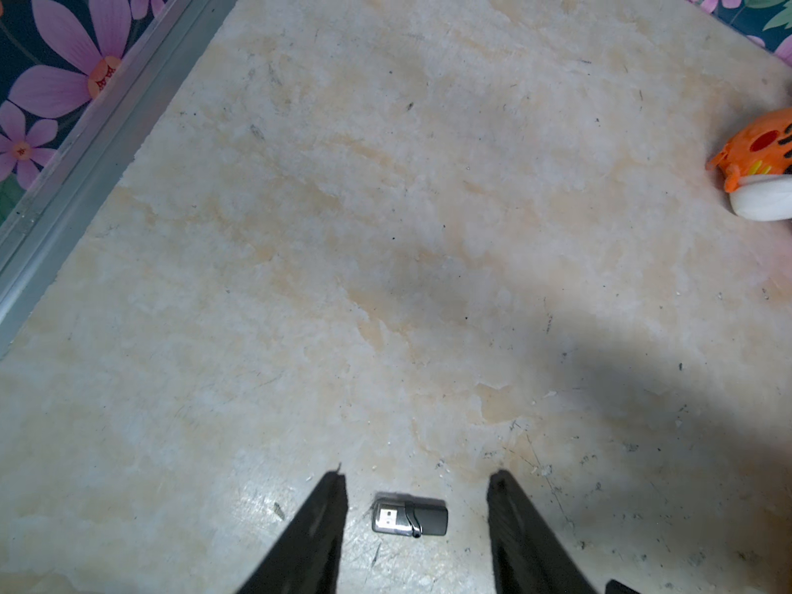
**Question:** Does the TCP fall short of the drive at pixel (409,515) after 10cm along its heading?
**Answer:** No.

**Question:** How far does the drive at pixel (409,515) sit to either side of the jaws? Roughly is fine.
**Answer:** 1cm left.

